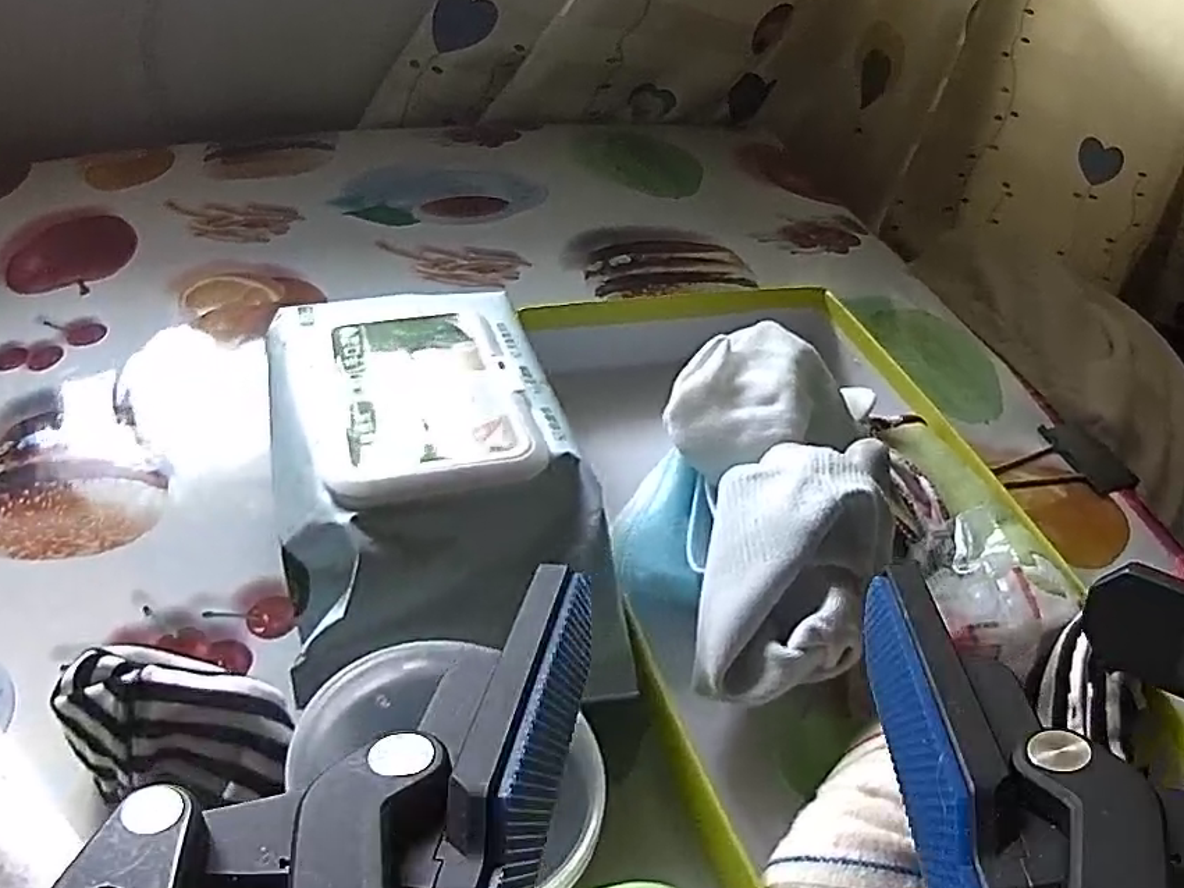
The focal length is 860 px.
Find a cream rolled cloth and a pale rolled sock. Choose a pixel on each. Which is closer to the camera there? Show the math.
Cream rolled cloth: at (849, 845), depth ≈ 18.0 cm
Pale rolled sock: at (760, 386), depth ≈ 29.7 cm
Compare the depths: 18.0 < 29.7
Closer to the camera: cream rolled cloth
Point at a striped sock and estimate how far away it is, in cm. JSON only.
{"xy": [170, 718], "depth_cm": 17.2}
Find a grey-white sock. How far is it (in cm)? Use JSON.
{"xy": [796, 567], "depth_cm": 23.0}
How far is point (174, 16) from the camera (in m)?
0.477
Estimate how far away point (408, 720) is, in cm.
17.0
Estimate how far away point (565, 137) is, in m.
0.575
